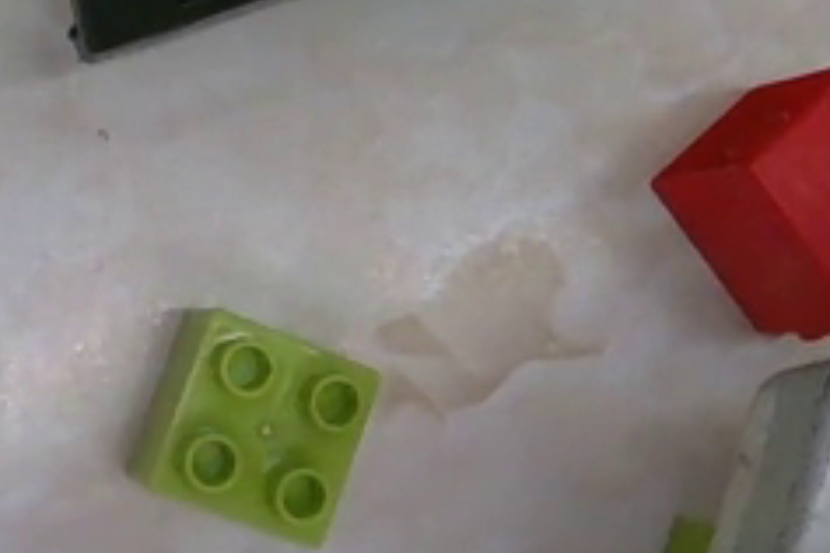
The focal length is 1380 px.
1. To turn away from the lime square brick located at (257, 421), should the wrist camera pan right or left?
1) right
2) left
1
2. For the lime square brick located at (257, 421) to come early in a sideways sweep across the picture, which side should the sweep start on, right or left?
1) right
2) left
2
